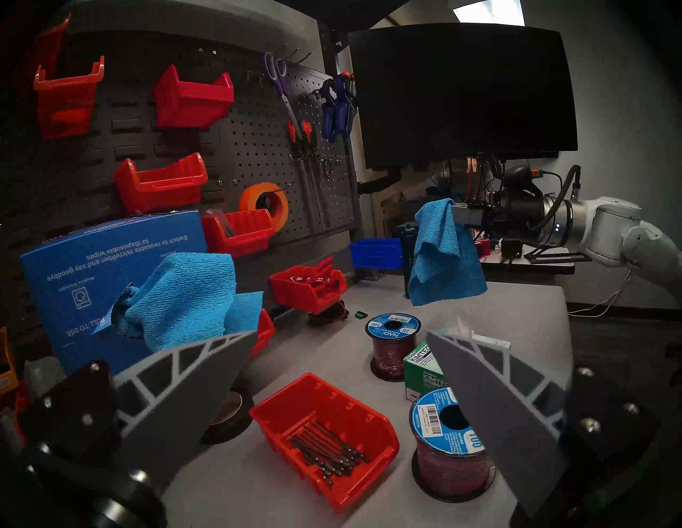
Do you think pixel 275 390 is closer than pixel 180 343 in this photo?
No

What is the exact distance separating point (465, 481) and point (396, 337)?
0.224m

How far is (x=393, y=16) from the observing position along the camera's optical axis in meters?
1.140

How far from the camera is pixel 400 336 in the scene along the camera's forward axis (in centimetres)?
42.2

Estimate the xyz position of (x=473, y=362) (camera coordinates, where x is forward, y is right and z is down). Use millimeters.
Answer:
(78, 42, 31)

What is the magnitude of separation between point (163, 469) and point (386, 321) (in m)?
0.447

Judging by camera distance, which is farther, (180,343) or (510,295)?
(510,295)

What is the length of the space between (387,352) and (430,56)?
70.4 cm

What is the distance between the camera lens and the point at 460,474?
21.7 cm

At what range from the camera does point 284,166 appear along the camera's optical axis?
677 mm

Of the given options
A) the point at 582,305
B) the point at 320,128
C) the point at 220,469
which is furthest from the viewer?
the point at 582,305

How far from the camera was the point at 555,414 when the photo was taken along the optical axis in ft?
0.169

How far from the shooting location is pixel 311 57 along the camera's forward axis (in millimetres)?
878

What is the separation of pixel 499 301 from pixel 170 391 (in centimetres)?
75.0

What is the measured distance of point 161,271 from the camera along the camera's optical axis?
22.3cm

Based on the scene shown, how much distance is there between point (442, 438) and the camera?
228mm

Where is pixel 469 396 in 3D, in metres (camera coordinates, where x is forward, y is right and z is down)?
(0.079, 0.042, 0.043)

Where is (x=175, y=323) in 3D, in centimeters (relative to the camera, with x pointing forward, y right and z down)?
(21.3, -14.3, 5.2)

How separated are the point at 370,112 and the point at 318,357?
24.04 inches

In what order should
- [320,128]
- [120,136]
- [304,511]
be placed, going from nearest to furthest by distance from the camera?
[304,511], [120,136], [320,128]

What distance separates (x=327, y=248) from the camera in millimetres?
852

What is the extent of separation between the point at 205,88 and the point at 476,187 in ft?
4.820

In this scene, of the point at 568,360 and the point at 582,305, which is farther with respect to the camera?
the point at 582,305
